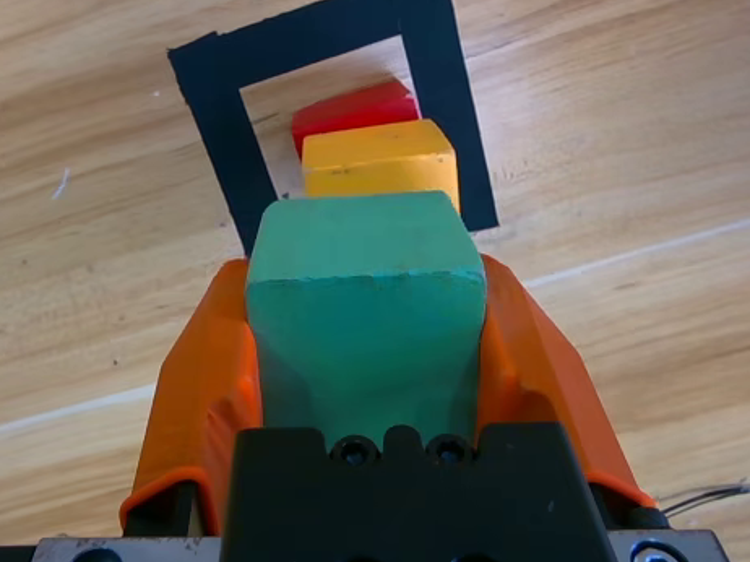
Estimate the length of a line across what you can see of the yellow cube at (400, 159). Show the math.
Physical span ≈ 4.2 cm
Opposite edges: (304, 151), (455, 165)
Span in the image = √((455 - 304)² + (165 - 151)²) = 152 px
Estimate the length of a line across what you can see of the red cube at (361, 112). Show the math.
Physical span ≈ 4.0 cm
Opposite edges: (293, 136), (409, 96)
Span in the image = √((409 - 293)² + (136 - 96)²) = 123 px
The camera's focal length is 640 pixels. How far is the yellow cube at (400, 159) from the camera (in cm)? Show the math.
Depth = focal length × physical span / span in the image = 640 × 4.2 / 152 = 17.7 cm
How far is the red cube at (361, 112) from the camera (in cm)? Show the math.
Depth = focal length × physical span / span in the image = 640 × 4.0 / 123 = 20.8 cm
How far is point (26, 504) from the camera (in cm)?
30.7
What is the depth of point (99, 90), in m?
0.236
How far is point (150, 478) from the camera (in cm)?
8.5
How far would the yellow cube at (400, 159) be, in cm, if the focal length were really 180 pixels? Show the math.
Depth = focal length × physical span / span in the image = 180 × 4.2 / 152 = 5.0 cm
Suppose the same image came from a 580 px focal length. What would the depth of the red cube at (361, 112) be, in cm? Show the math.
Depth = focal length × physical span / span in the image = 580 × 4.0 / 123 = 18.9 cm
